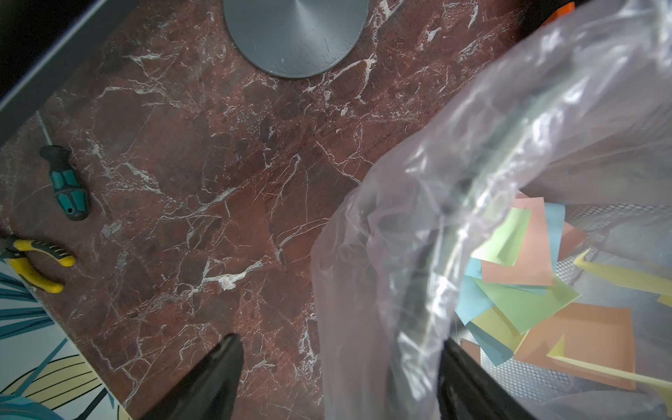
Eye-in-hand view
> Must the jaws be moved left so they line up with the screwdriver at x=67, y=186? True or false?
true
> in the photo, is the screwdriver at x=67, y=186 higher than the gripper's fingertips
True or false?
true
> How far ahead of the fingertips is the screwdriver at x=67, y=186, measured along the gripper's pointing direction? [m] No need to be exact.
0.23 metres
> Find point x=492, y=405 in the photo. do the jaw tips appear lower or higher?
higher
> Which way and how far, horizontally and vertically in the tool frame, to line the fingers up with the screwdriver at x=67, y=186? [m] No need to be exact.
left 0.36 metres; down 0.03 metres
